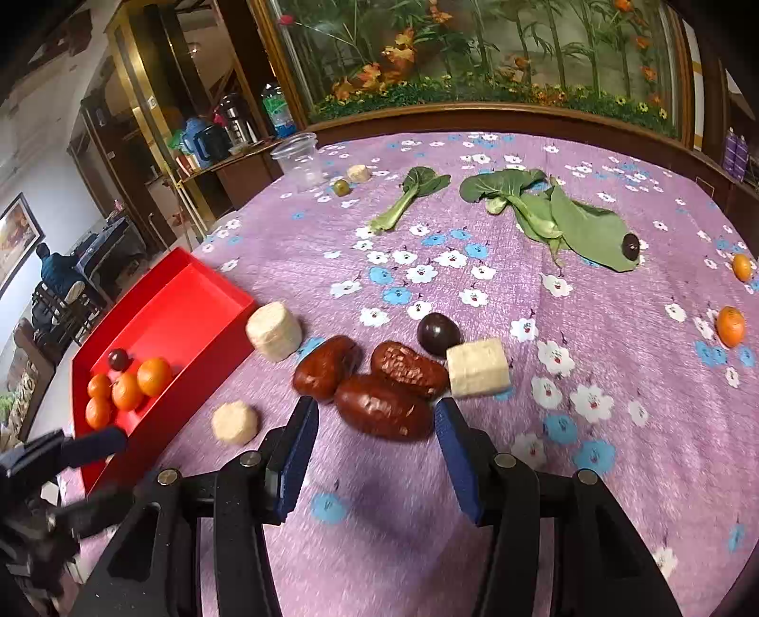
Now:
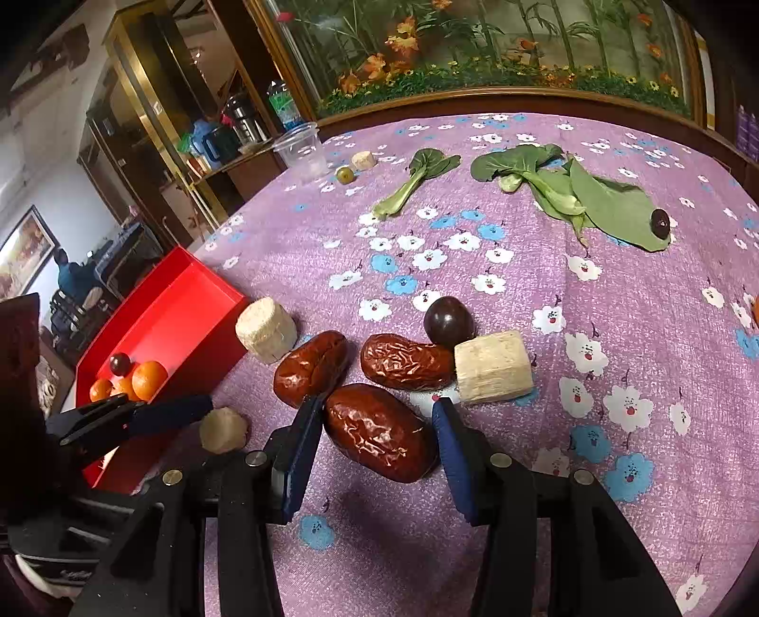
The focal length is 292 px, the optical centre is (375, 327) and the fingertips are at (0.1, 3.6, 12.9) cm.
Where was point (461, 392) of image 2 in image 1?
[452, 388]
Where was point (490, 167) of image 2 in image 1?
[478, 189]
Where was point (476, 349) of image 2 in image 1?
[464, 353]
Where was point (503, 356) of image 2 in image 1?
[486, 359]
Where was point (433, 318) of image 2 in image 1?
[425, 329]
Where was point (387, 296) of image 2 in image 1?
[384, 305]
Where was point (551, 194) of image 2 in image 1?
[532, 218]
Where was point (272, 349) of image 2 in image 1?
[280, 349]
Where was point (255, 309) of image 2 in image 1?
[265, 312]
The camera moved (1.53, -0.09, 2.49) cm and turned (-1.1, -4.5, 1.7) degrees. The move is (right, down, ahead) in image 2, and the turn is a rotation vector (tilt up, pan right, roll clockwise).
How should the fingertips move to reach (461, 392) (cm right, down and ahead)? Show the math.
Match in image 1: (452, 388)
Lens distortion: small
With the camera's turn undone = (452, 388) rotated by (1.1, 4.5, -1.7) degrees = (479, 381)
Parallax in x = 479 - 461 = 18 px
Pixels from centre = 479 - 375 = 104 px
Depth = (focal length * move right - pixels from centre * move ahead) / parallax = (292 * 1.53 - 104 * 2.49) / 18 = (446.76 - 258.96) / 18 = 187.8 / 18 = 10.4 cm
Right of the camera: about 3.2 cm
Down from the camera: about 2.4 cm
Offset = (right, down, depth) - fingertips = (3.2, 2.4, 10.4) - (0.1, 3.6, 12.9) = (3.1, -1.2, -2.5) cm
Is that point where the fingertips would close? no
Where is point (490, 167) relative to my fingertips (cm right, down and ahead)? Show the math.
Match in image 1: (478, 189)
Lens distortion: too large to triangulate
Depth by eye: about 24.8 cm
Right of the camera: about 11.8 cm
Down from the camera: about -16.3 cm
Offset = (right, down, depth) - fingertips = (11.8, -16.3, 24.8) - (0.1, 3.6, 12.9) = (11.7, -19.9, 11.9) cm
Is that point where the fingertips would close? no
